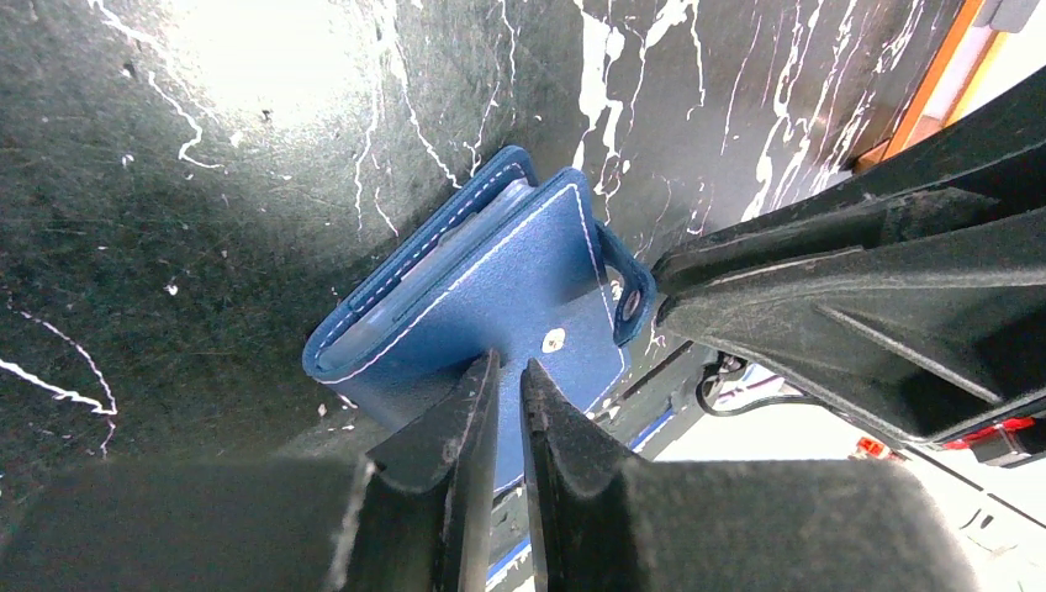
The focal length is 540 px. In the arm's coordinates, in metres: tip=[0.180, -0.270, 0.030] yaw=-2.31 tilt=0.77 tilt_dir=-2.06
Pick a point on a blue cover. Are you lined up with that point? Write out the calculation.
Blue cover: at (528, 286)
Going straight down, the gripper lands at: (502, 363)
Offset right in the picture: about 0.009 m
Offset up in the picture: about 0.023 m
Picture right, in the arm's axes = (cos(yaw), sin(yaw)) = (cos(-2.31), sin(-2.31)) = (-0.674, -0.739)
Picture up, in the arm's axes = (-sin(yaw), cos(yaw)) = (0.739, -0.674)
Move = offset right * picture right + offset up * picture up = 0.009 * (-0.674, -0.739) + 0.023 * (0.739, -0.674) = (0.011, -0.022) m
Target = tip + move = (0.180, -0.270) + (0.011, -0.022) = (0.191, -0.292) m
Distance to move = sqrt(0.011^2 + (-0.022)^2) = 0.025 m
Lined up (within 0.02 m)? 0.025 >= 0.02, so no
